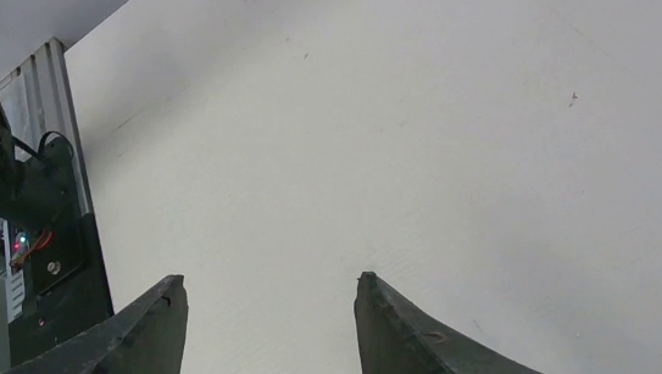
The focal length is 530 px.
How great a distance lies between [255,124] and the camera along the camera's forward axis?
0.495 metres

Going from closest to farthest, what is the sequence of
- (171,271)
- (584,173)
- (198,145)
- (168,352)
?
(168,352) < (584,173) < (171,271) < (198,145)

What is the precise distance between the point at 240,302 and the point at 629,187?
0.920 feet

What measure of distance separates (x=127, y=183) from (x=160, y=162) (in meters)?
0.044

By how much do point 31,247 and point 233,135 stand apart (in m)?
0.257

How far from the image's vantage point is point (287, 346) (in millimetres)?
380

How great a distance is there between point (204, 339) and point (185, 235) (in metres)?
0.102

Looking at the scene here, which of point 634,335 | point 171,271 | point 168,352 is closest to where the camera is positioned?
point 168,352

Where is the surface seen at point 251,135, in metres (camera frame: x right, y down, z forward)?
(-0.075, -0.047, 0.490)

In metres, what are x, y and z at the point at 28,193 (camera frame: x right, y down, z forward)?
(-0.311, 0.005, 0.511)

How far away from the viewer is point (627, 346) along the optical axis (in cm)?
30.5

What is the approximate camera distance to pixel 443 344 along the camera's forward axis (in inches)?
3.68

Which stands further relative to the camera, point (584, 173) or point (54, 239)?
point (54, 239)

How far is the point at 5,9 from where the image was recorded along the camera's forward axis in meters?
0.672

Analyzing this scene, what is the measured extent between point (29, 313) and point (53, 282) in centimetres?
4.2

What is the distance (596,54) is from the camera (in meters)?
0.395

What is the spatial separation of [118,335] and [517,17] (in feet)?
1.378

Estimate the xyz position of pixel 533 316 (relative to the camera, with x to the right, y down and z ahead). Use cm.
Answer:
(12.2, 7.9, 33.0)

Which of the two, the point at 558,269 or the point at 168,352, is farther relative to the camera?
the point at 558,269

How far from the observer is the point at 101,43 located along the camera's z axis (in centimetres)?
67.2

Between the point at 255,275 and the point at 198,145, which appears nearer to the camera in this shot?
the point at 255,275

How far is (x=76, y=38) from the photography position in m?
0.742

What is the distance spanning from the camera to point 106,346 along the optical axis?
0.086 metres
